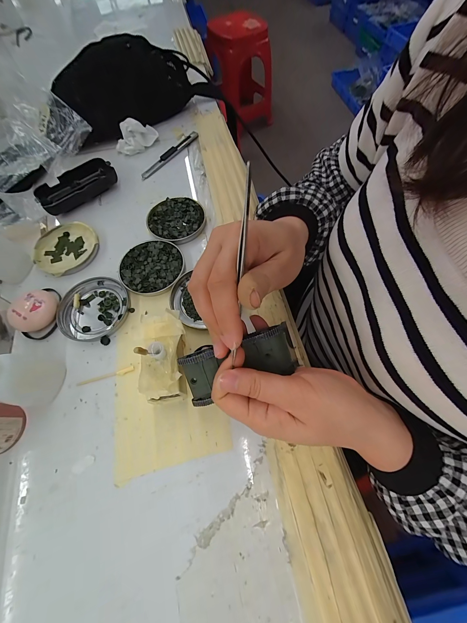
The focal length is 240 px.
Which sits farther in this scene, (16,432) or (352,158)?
(352,158)

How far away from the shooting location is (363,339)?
0.678 feet

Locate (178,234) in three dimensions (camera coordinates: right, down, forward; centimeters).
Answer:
(-7.2, -10.2, 32.2)

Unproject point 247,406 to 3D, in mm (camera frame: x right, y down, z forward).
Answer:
(11, 70, 181)

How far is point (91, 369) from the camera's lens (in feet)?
0.852

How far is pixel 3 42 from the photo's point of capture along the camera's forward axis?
63.4cm

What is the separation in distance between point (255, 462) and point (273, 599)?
8.8 centimetres

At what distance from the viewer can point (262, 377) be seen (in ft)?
0.575

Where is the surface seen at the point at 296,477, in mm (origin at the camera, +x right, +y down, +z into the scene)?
(55, 145, 213)

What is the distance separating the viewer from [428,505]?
0.592ft

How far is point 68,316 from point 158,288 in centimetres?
11.0

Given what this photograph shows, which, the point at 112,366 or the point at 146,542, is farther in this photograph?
the point at 112,366

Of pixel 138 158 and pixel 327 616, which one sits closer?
pixel 327 616

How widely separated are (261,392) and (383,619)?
0.597 ft

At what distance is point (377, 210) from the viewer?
200 millimetres

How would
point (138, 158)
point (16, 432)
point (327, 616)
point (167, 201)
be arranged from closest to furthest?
point (327, 616) < point (16, 432) < point (167, 201) < point (138, 158)

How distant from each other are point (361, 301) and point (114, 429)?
0.256 meters

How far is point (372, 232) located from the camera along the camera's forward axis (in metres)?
0.203

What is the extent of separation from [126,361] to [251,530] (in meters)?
0.190

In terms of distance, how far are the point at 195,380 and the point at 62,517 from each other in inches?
6.27

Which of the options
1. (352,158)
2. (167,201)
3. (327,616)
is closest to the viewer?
(327,616)

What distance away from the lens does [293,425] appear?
0.166 meters

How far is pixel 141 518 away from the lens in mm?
203
